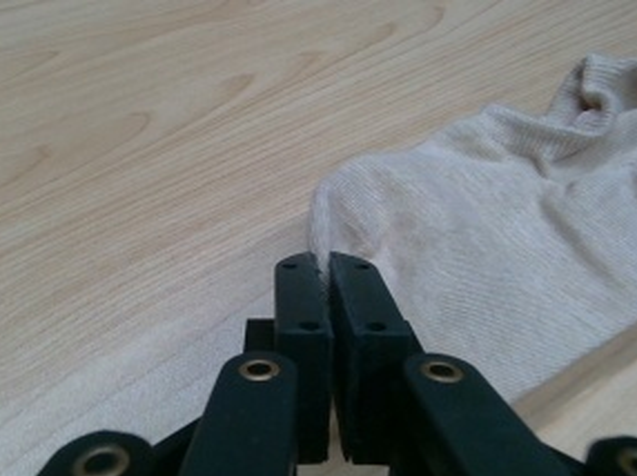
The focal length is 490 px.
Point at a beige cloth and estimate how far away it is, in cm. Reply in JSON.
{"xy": [535, 225], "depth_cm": 15.0}
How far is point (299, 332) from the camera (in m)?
0.08
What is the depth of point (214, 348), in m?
0.14
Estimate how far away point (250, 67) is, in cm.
22.2
